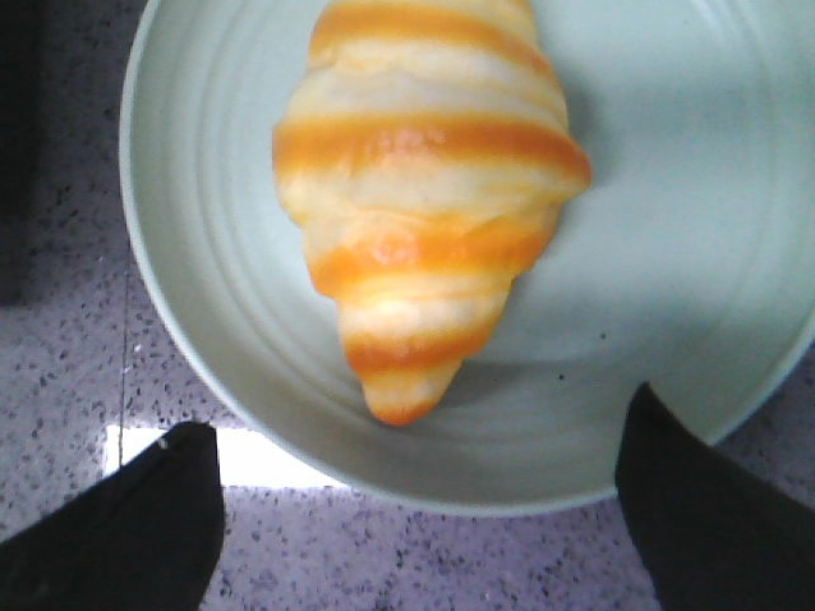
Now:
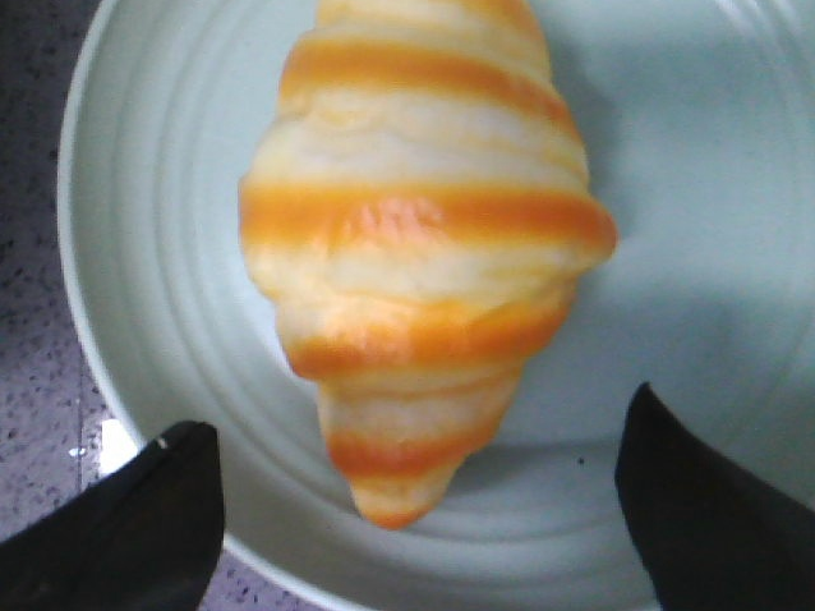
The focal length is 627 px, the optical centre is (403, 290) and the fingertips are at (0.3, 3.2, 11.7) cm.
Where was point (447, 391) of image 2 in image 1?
[448, 296]
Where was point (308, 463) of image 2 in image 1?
[329, 377]
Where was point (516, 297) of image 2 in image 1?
[506, 211]
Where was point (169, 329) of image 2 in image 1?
[208, 260]
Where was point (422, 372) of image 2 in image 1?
[427, 276]
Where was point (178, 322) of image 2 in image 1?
[215, 255]
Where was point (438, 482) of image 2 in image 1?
[439, 381]
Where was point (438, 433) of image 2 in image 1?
[439, 333]
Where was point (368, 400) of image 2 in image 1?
[381, 304]
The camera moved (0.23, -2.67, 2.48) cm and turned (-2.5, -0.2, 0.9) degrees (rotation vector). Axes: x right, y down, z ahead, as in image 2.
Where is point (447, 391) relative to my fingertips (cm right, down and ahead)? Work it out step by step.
Same point in image 1: (448, 296)
Lens distortion: small
Without the rotation = (448, 296) rotated by (2.5, 0.2, -0.9) degrees = (450, 268)
Parallax in y = 268 − 391 = -123 px
Pixels from centre = 268 − 290 = -22 px
Depth = (focal length × move down − pixels from centre × move ahead) ÷ parallax = (627 × (-2.67) − (-22) × 2.48) ÷ (-123) = (-1674.09 − (-54.56)) ÷ (-123) = -1619.53 ÷ (-123) = 13.2 cm
Right of the camera = (x − centre x) × depth ÷ focal length = (447 − 403) × 13.2 ÷ 627 = 0.9 cm
Down from the camera = (y − centre y) × depth ÷ focal length = (391 − 290) × 13.2 ÷ 627 = 2.1 cm
From the fingertips = (right, down, depth) − fingertips = (0.9, 2.1, 13.2) − (0.3, 3.2, 11.7) = (0.6, -1.1, 1.5) cm
Between the fingers? no
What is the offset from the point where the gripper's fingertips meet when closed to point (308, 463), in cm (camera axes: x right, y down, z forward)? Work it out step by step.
Same point in image 1: (329, 377)
Lens distortion: small
Without the rotation = (329, 377) rotated by (2.5, 0.2, -0.9) degrees = (333, 350)
Parallax in y = 350 − 463 = -113 px
Pixels from centre = 350 − 290 = 60 px
Depth = (focal length × move down − pixels from centre × move ahead) ÷ parallax = (627 × (-2.67) − 60 × 2.48) ÷ (-113) = (-1674.09 − 148.8) ÷ (-113) = -1822.89 ÷ (-113) = 16.1 cm
Right of the camera = (x − centre x) × depth ÷ focal length = (308 − 403) × 16.1 ÷ 627 = -2.4 cm
Down from the camera = (y − centre y) × depth ÷ focal length = (463 − 290) × 16.1 ÷ 627 = 4.4 cm
From the fingertips = (right, down, depth) − fingertips = (-2.4, 4.4, 16.1) − (0.3, 3.2, 11.7) = (-2.7, 1.2, 4.4) cm
Between the fingers? no
